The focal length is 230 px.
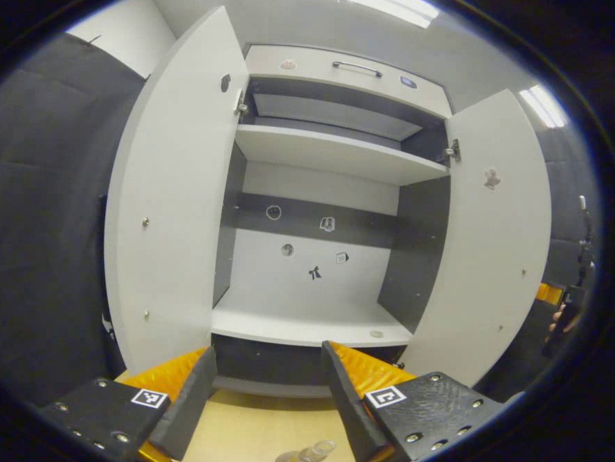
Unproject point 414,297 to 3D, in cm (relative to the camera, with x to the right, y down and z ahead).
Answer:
(28.7, 18.9, 50.5)

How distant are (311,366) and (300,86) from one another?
843 millimetres

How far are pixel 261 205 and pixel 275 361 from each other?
0.534 m

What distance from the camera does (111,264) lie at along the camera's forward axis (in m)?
0.116

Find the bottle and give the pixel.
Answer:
(309, 456)

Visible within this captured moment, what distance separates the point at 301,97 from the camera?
47.1 cm

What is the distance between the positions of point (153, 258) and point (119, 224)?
0.217ft

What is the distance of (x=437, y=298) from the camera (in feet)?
1.333

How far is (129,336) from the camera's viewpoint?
0.410ft

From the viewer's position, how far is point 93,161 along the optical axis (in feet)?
1.737

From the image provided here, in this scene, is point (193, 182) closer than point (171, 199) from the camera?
No

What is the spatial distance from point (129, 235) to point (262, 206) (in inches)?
20.53

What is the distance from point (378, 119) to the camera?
0.542 meters

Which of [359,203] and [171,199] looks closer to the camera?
[171,199]

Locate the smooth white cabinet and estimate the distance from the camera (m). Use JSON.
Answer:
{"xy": [331, 156], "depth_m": 0.516}

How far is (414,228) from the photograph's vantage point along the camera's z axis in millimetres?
580

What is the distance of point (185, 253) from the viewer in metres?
0.246

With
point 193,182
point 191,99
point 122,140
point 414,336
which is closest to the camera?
point 122,140

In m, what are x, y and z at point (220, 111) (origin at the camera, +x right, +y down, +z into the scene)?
(-0.123, -0.209, 0.273)

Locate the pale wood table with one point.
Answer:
(254, 427)
